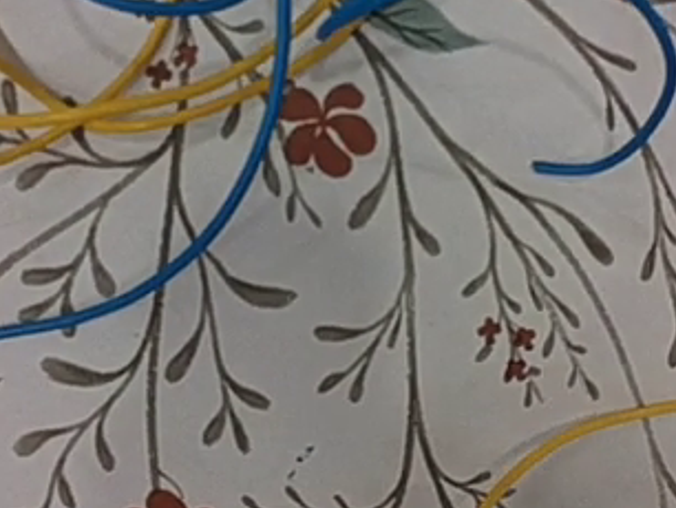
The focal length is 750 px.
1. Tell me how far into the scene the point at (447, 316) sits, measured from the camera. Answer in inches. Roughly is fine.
5in.
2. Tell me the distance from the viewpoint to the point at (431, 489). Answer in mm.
128mm.
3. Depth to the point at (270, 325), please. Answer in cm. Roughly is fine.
12cm.
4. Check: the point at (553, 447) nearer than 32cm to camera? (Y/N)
Y.
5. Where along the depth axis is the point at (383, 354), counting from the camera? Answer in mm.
124mm.
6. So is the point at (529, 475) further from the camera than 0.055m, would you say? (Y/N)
Y.
